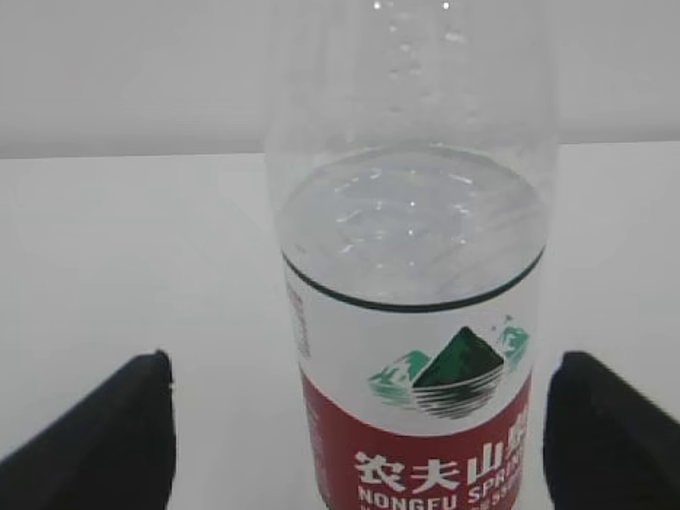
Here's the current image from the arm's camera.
From the camera's point of view, which is nearer: point (367,308) or point (475,456)?
=> Point (367,308).
From the camera's point of view, which is nearer: point (393,276) or point (156,261)?
=> Point (393,276).
From the camera's point of view, which is nearer: point (319,123) or point (638,467)?
=> Point (638,467).
If I'm looking through this camera, how far away is point (179,96), in cm?
=> Around 43.8 centimetres.
